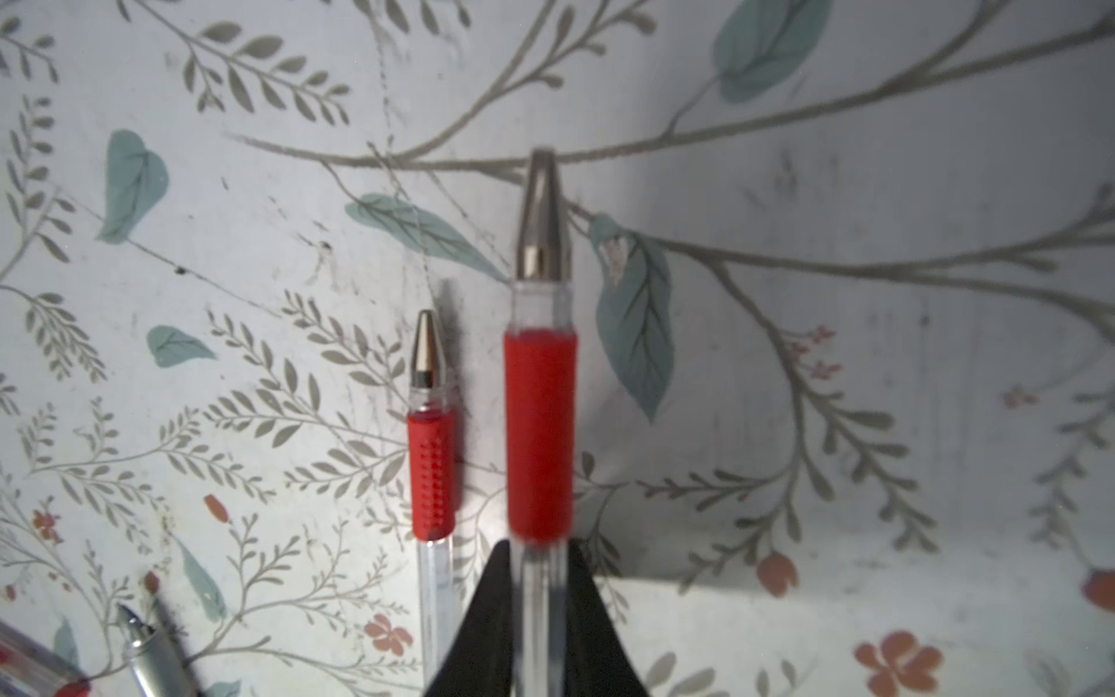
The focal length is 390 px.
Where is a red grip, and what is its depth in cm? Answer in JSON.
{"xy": [431, 429], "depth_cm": 8.6}
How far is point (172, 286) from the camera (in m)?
0.10
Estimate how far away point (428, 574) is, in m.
0.11
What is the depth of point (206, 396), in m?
0.11
